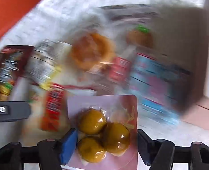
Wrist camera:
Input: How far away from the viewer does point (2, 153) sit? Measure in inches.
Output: about 2.8 in
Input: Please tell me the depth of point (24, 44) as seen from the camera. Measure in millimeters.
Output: about 256 mm
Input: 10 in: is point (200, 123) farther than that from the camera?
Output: no
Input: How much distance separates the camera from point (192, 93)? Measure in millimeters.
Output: about 150 mm
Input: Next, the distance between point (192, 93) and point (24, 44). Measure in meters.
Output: about 0.263 m
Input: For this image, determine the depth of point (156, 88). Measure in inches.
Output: about 6.5 in
